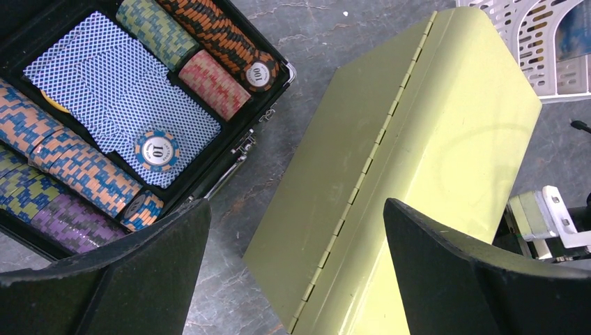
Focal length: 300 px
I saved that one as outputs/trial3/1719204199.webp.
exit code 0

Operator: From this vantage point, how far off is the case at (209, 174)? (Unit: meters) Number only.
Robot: 0.32
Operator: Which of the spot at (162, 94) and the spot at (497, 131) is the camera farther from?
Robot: spot at (162, 94)
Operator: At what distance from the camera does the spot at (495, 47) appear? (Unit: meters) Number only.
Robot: 0.24
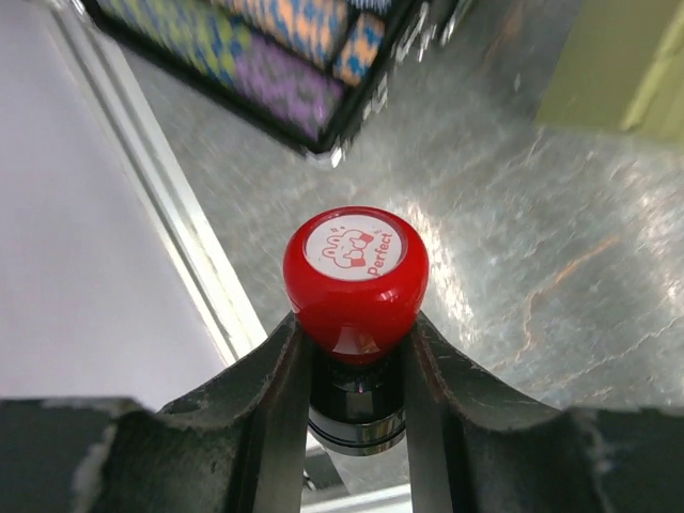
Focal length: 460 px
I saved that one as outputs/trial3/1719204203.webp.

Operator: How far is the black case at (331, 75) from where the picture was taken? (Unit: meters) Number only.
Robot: 0.30
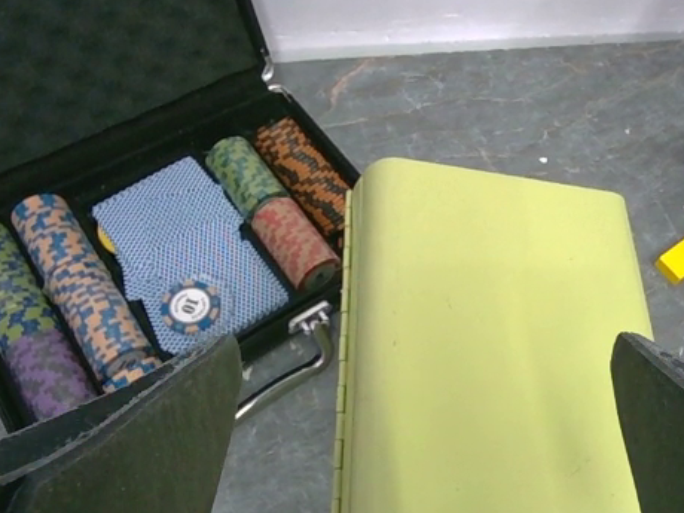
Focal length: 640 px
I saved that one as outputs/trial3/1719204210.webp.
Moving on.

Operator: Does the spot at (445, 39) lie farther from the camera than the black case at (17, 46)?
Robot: Yes.
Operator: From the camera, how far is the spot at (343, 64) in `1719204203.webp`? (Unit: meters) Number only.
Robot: 0.29
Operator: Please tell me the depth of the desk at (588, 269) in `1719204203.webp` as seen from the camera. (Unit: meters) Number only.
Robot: 0.34
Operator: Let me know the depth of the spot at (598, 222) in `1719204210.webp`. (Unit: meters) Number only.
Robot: 0.33
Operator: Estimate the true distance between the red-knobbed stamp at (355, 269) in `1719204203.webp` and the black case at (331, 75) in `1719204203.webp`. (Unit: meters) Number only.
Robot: 0.22
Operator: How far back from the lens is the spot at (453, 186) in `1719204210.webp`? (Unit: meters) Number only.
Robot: 0.33
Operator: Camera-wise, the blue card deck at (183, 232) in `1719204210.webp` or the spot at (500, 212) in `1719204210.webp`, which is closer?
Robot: spot at (500, 212) in `1719204210.webp`
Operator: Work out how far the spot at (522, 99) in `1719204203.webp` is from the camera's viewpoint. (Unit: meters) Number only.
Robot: 0.31
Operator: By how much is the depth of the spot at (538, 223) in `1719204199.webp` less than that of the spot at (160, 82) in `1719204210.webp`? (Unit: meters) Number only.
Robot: 0.30
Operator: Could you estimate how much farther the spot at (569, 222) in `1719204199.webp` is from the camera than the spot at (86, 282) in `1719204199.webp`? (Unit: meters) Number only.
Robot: 0.19
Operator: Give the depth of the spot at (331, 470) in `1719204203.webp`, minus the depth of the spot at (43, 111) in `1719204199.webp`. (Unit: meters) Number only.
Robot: 0.19
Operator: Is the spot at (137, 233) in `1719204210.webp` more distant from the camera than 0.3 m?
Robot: Yes.
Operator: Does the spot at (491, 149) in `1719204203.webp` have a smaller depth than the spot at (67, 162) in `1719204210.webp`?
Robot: Yes.
